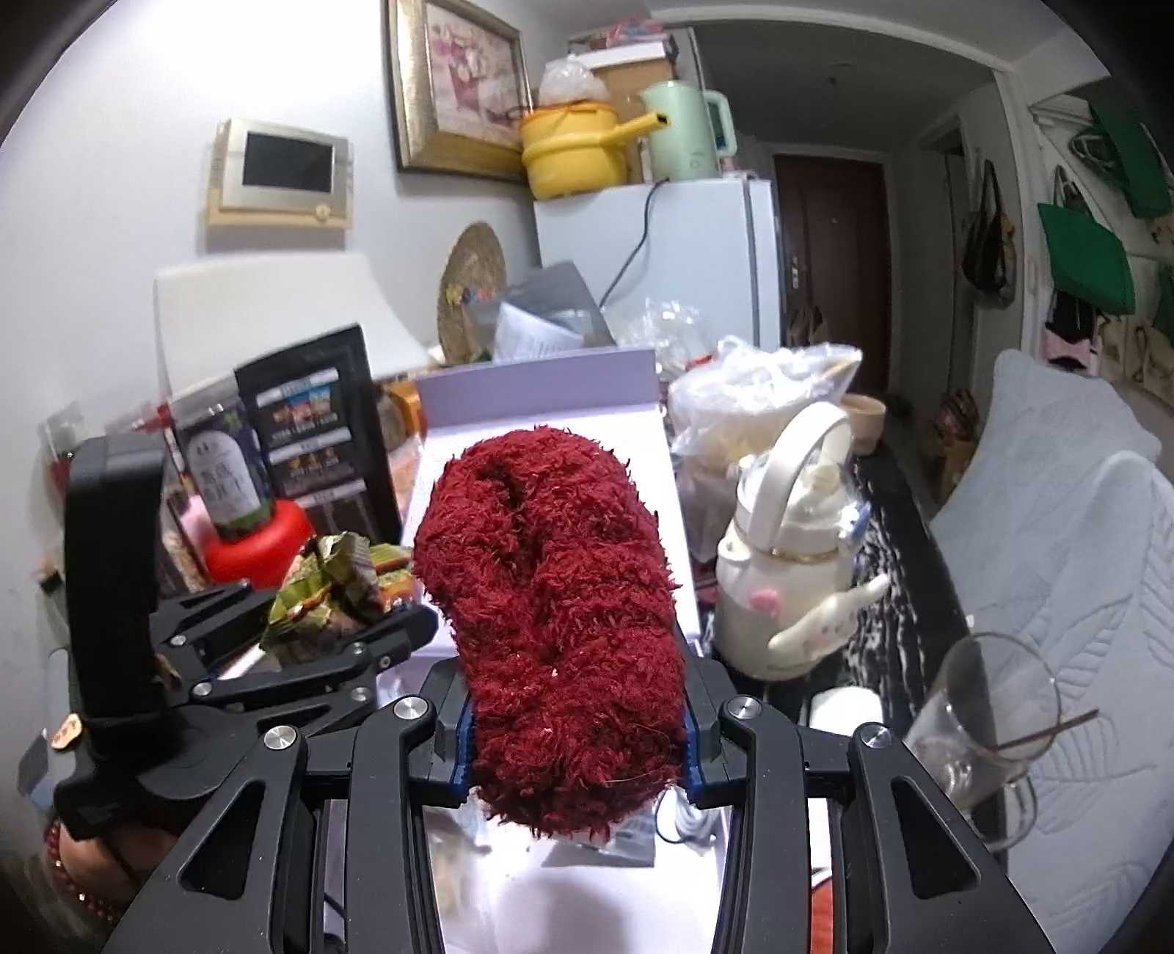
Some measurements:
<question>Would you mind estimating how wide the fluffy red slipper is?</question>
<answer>4.6 centimetres</answer>
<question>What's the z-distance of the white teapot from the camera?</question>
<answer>24.5 centimetres</answer>
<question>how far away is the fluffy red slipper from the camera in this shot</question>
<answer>10.1 centimetres</answer>
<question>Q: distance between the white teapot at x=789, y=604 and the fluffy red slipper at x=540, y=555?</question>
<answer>20.4 centimetres</answer>
